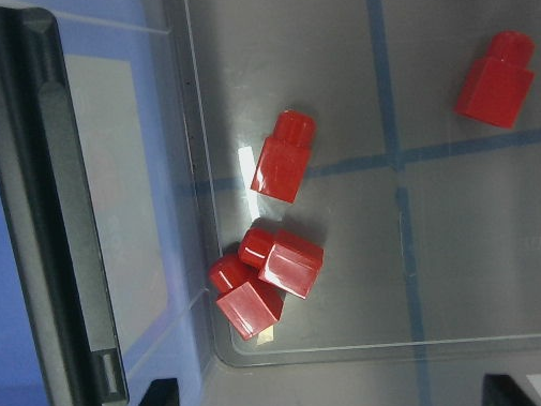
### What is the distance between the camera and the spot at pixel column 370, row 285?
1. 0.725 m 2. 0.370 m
2

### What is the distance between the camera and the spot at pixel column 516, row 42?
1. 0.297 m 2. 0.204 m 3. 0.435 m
1

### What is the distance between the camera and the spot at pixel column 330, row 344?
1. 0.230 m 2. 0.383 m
2

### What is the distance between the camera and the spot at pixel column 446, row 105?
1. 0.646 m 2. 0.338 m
2

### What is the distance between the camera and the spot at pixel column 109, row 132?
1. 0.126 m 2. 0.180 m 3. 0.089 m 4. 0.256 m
4

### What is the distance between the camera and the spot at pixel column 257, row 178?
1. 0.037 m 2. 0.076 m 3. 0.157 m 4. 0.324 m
4

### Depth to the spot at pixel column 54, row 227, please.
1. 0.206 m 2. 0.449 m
1

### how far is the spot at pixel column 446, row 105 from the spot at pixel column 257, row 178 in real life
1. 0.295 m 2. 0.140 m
2

